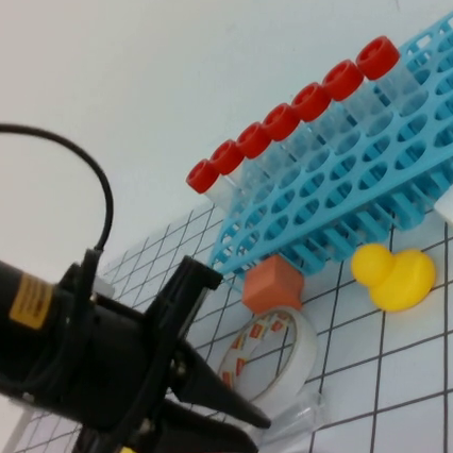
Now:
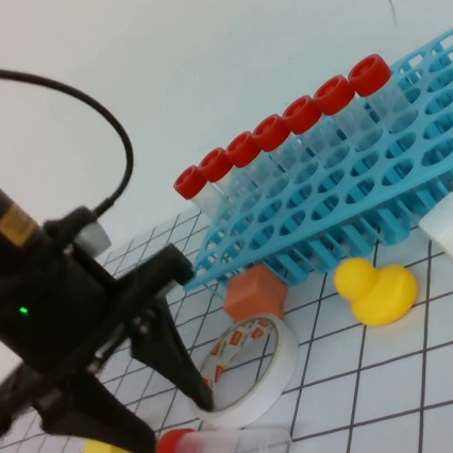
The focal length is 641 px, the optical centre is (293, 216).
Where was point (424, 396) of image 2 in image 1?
[447, 379]
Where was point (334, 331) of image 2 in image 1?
[353, 318]
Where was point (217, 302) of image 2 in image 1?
[235, 295]
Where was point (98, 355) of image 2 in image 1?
moved
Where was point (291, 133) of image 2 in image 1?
[301, 121]
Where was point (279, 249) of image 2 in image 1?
[294, 239]
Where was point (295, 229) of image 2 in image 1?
[309, 218]
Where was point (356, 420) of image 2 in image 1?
[380, 406]
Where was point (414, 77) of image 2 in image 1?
[422, 58]
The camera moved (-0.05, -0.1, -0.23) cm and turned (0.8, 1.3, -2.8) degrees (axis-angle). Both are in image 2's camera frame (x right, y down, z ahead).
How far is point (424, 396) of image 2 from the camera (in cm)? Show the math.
In image 1: (447, 379)
Lens distortion: small
Corrected for the turn = (447, 379) rotated by (-0.8, -1.3, 2.8) degrees = (424, 395)
Parallax in y = 395 - 396 = -1 px, too small to triangulate
Depth by eye ≈ 34.9 cm
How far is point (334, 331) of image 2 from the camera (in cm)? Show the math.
In image 1: (353, 318)
Lens distortion: small
Corrected for the turn = (353, 318) rotated by (-0.8, -1.3, 2.8) degrees = (333, 329)
Parallax in y = 329 - 331 = -2 px, too small to triangulate
Depth by eye ≈ 43.0 cm
